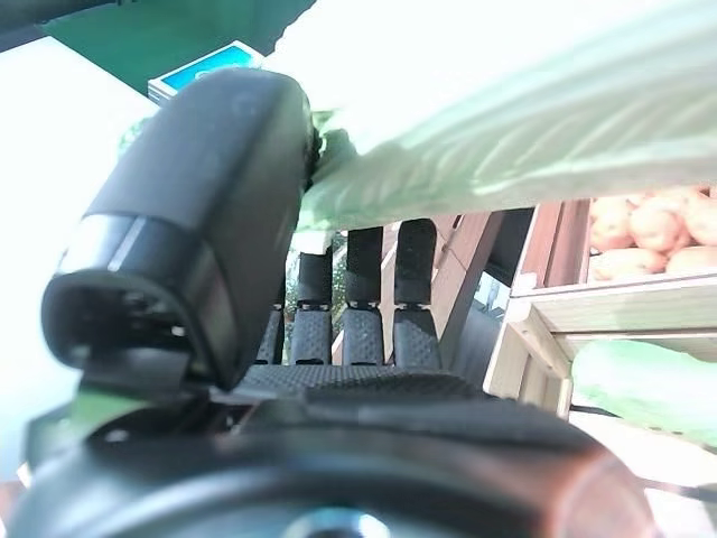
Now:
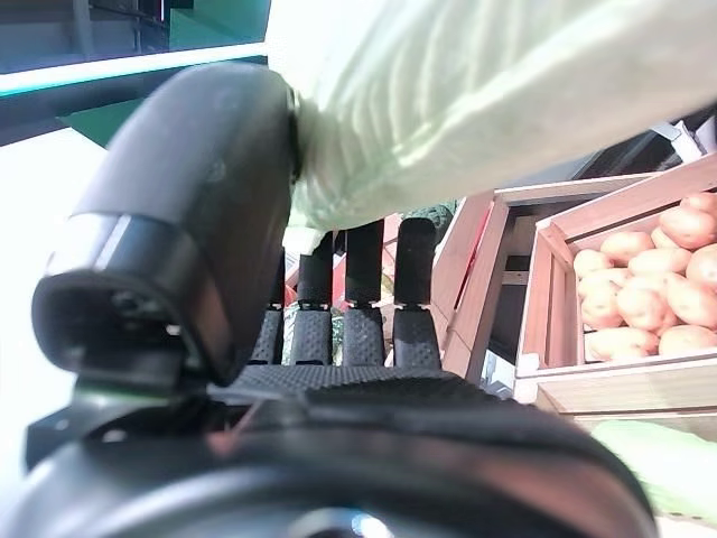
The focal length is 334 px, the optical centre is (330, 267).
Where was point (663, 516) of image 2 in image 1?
[643, 429]
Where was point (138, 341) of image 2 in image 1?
on the gripper
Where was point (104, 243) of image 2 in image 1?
moved
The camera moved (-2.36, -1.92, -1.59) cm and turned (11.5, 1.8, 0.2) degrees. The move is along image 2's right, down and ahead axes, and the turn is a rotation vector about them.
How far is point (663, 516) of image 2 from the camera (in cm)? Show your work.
Match in image 1: (643, 429)
Lens distortion: too large to triangulate
Depth by eye: about 32.1 cm
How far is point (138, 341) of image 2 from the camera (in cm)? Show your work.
Match in image 1: it moves with the camera, so can't triangulate
Depth by eye: about 5.1 cm
